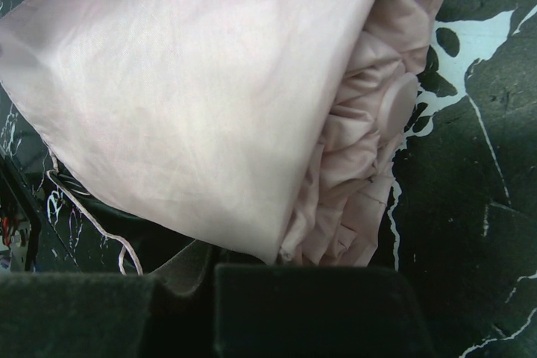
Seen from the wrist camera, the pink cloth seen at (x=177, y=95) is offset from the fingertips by 7 millimeters left.
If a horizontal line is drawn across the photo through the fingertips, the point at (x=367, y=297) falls below it.
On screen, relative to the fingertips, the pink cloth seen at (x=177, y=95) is higher.
